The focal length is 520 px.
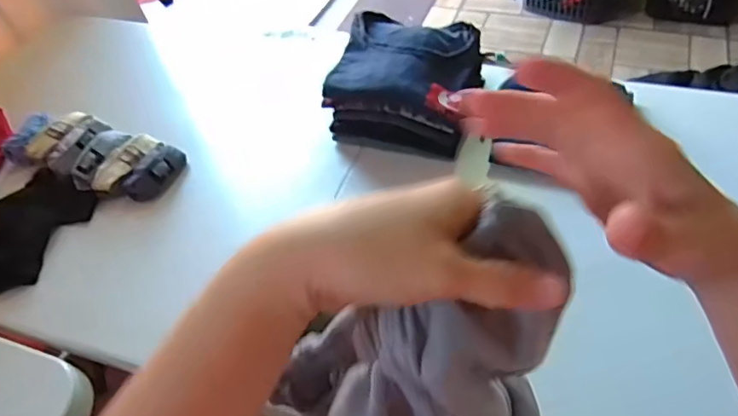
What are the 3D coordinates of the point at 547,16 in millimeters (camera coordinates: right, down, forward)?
(849, -901, 2454)

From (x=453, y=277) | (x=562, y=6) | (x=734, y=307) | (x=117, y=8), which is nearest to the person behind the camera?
(x=453, y=277)

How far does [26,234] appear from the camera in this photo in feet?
2.764

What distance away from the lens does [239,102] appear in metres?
2.179

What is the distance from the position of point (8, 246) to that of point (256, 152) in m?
1.402

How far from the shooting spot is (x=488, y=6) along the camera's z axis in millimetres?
2572

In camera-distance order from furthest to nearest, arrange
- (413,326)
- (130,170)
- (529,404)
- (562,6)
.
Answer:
(562,6) > (130,170) > (529,404) > (413,326)

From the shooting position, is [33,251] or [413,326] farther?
[33,251]

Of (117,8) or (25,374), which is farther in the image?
(117,8)

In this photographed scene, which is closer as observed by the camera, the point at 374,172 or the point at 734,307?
the point at 734,307

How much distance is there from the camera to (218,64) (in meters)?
2.252

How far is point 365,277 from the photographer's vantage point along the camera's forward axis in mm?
191

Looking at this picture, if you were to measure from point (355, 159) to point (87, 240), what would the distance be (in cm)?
45.6

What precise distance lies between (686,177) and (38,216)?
0.929m

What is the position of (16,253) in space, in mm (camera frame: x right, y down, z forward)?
(-529, 71, 819)

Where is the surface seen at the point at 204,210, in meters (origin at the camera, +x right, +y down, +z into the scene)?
(-0.628, 0.015, 2.049)

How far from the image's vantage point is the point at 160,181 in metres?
0.893

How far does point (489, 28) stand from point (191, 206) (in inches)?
63.20

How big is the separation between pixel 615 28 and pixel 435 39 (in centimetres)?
175.9

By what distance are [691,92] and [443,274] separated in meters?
0.876

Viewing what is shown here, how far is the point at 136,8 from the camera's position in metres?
1.553

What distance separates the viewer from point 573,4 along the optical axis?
2340 millimetres

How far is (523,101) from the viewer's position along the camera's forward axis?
0.775 feet
